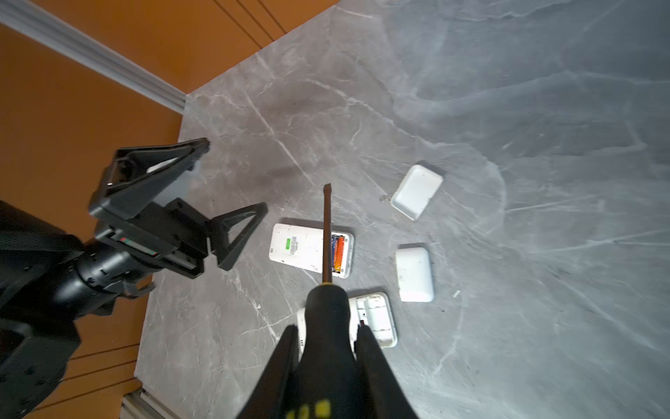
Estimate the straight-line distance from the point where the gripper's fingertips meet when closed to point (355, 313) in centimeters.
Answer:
19.9

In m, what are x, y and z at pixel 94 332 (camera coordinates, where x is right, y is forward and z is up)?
(-0.523, 0.528, -0.272)

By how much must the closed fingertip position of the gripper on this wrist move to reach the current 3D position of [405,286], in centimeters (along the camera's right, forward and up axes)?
(8.7, 16.3, -3.5)

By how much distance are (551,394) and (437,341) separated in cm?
8.7

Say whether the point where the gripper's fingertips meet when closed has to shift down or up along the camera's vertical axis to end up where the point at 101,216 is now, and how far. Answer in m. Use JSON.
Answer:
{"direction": "up", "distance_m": 0.041}

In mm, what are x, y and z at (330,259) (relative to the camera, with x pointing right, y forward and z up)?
(2, 134, -30)

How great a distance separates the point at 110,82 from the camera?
0.58 metres

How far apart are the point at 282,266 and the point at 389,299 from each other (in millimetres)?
176

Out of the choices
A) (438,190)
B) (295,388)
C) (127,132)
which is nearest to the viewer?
(295,388)

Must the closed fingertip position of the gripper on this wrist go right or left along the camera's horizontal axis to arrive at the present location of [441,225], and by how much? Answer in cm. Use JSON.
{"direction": "right", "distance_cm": 12.9}

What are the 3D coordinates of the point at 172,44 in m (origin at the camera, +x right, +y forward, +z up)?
(-0.352, 0.536, 0.338)

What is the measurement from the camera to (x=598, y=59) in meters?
0.22

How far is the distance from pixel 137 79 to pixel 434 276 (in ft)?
2.63

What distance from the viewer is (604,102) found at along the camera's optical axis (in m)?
0.21

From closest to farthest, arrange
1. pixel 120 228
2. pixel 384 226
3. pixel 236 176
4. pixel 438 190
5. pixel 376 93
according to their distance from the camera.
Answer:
pixel 120 228
pixel 438 190
pixel 384 226
pixel 376 93
pixel 236 176

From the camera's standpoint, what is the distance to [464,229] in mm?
249

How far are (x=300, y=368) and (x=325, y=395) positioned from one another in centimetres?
1.3

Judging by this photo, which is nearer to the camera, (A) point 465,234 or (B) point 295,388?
(B) point 295,388

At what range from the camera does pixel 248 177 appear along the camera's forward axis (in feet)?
1.52

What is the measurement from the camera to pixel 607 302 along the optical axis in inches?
7.33

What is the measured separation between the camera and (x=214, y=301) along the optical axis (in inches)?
17.58

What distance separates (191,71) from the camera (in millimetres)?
612

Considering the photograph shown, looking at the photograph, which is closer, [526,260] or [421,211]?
[526,260]

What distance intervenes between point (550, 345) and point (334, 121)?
343mm

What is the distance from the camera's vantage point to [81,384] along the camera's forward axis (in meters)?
0.51

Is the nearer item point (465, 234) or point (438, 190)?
point (465, 234)

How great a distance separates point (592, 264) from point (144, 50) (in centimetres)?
83.7
